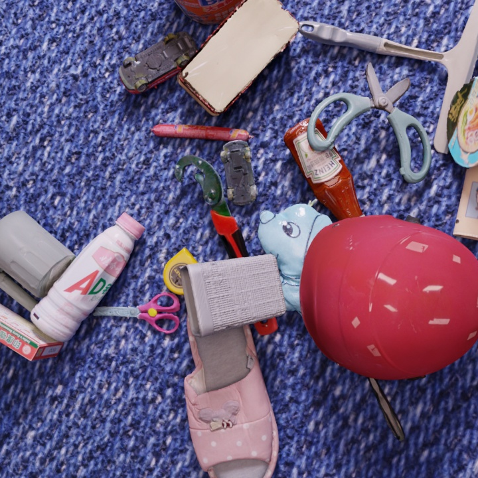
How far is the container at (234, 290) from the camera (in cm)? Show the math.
Opposite edges: (185, 302), (282, 283)
True size parallel to the image plane ≈ 12.5 cm
Size in the image = √((282 - 185)² + (302 - 283)²) = 99 px
Focal length ≈ 610 px
Depth = focal length · true size / size in the image = 610 · 12.5 / 99 = 77.0 cm
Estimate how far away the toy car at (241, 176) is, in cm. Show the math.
Opposite edges: (232, 140), (244, 205)
True size parallel to the image plane ≈ 9.2 cm
Size in the image = √((244 - 232)² + (205 - 140)²) = 66 px
Depth = focal length · true size / size in the image = 610 · 9.2 / 66 = 85.0 cm
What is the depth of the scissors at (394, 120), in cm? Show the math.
Opposite edges: (310, 115), (431, 157)
True size parallel to the image plane ≈ 16.7 cm
Size in the image = √((431 - 310)² + (157 - 115)²) = 128 px
Depth = focal length · true size / size in the image = 610 · 16.7 / 128 = 79.6 cm
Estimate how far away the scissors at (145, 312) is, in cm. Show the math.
Opposite edges: (97, 307), (178, 327)
True size parallel to the image plane ≈ 12.0 cm
Size in the image = √((178 - 97)² + (327 - 307)²) = 83 px
Depth = focal length · true size / size in the image = 610 · 12.0 / 83 = 88.2 cm
